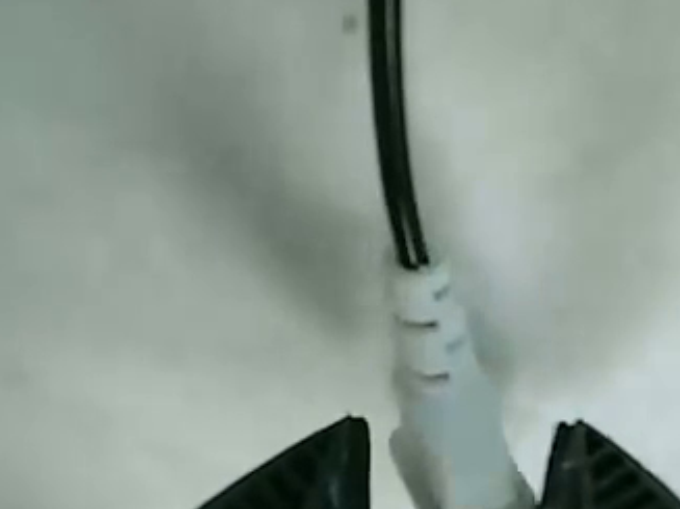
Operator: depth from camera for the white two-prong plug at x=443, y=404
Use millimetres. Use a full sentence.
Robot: Judging by eye, the white two-prong plug at x=443, y=404 is 115 mm from the camera.
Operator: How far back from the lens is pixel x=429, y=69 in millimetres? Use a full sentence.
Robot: Relative to the camera, pixel x=429, y=69 sits at a depth of 100 mm.
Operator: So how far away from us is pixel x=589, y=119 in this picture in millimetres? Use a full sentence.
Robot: Pixel x=589, y=119 sits 99 mm from the camera.
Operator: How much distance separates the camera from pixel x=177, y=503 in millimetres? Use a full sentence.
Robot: The z-distance from the camera to pixel x=177, y=503 is 155 mm.
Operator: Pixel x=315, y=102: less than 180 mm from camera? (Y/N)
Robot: Y
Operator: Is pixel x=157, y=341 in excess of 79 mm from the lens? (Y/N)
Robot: Y
